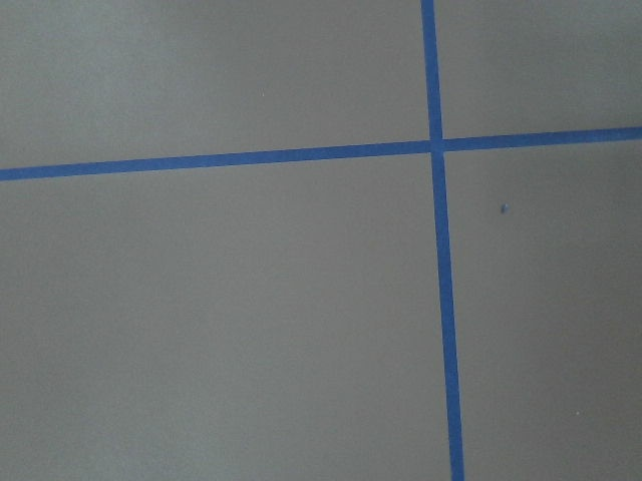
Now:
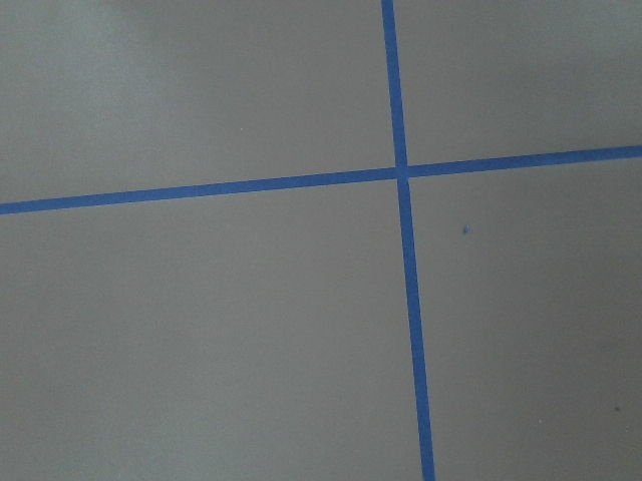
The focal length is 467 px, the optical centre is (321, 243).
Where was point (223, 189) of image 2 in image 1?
[241, 160]
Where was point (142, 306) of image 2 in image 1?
[151, 283]
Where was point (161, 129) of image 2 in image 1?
[175, 93]
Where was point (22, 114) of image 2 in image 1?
[24, 74]
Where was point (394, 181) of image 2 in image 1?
[428, 155]
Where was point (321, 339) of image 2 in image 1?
[345, 323]
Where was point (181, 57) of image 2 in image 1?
[199, 16]
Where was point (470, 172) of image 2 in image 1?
[511, 148]
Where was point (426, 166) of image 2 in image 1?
[463, 140]
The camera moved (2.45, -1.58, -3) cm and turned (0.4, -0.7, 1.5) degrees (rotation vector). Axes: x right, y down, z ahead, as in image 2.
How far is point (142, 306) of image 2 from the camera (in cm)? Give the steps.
In image 1: (151, 283)
Lens distortion: small
Corrected for the turn = (151, 283) rotated by (-0.4, 0.7, -1.5) degrees = (158, 290)
Parallax in x = 158 - 142 = 16 px
Pixels from centre = 158 - 321 = -163 px
Depth = (focal length * move right - pixels from centre * move ahead) / parallax = (467 * 2.45 - (-163) * (-3)) / 16 = (1144.15 - 489) / 16 = 655.15 / 16 = 40.9 cm
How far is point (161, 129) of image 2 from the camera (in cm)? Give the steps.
In image 1: (175, 93)
Lens distortion: small
Corrected for the turn = (175, 93) rotated by (-0.4, 0.7, -1.5) degrees = (178, 101)
Parallax in y = 101 - 129 = -28 px
Pixels from centre = 101 - 243 = -142 px
Depth = (focal length * move down - pixels from centre * move ahead) / parallax = (467 * (-1.58) - (-142) * (-3)) / (-28) = (-737.86 - 426) / (-28) = -1163.86 / (-28) = 41.6 cm
